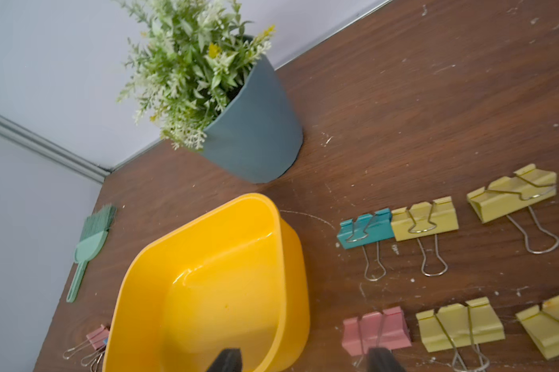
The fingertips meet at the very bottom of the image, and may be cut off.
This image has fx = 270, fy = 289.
> So how far away from us is the yellow binder clips @ column 460, row 328 in this picture? (in cm)
About 19.2 cm.
> Does the yellow binder clips @ column 460, row 328 appear on the left or right relative to the tool tip?
I'm going with right.
